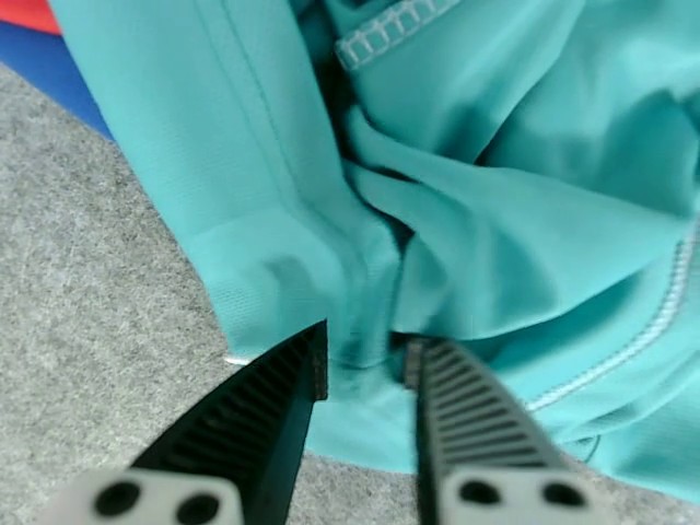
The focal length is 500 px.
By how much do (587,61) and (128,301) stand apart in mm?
144

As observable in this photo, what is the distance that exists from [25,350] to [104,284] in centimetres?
3.8

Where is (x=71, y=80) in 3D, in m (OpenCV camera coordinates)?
(-0.060, -0.040, 0.111)

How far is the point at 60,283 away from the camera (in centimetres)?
15.6

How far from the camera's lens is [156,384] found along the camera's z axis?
16.9 centimetres

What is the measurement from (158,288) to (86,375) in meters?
0.043

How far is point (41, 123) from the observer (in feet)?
0.459

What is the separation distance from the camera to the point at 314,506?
0.183 meters

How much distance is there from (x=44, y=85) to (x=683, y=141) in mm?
149

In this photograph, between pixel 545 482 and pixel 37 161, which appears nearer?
pixel 545 482

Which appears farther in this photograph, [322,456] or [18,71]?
[322,456]

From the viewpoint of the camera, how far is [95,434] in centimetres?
17.6

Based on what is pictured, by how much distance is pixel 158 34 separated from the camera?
10.1 centimetres

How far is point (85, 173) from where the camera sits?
0.145 metres

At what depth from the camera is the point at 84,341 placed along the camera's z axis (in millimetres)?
163

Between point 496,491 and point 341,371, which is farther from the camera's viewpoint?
point 341,371

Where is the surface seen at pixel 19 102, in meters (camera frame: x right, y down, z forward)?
(-0.089, -0.043, 0.138)

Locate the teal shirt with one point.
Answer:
(492, 197)
